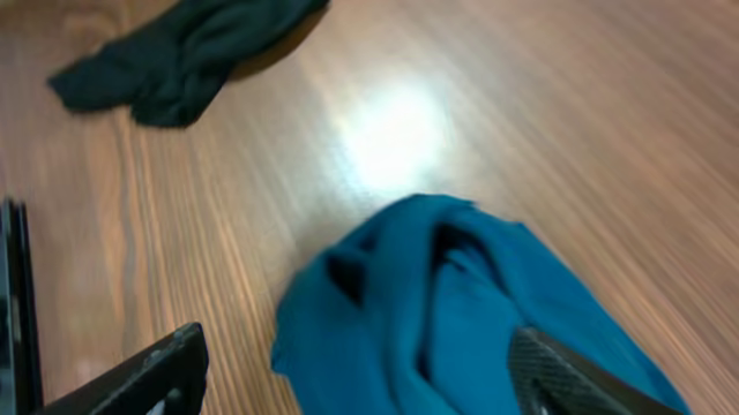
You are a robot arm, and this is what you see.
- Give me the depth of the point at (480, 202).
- The depth is 323 millimetres.
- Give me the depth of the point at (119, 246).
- The depth is 378 millimetres.
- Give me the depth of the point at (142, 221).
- The depth is 384 millimetres.
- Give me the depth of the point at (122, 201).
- The depth is 398 millimetres.
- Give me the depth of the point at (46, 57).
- The depth is 514 millimetres.
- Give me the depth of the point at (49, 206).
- The depth is 416 millimetres.
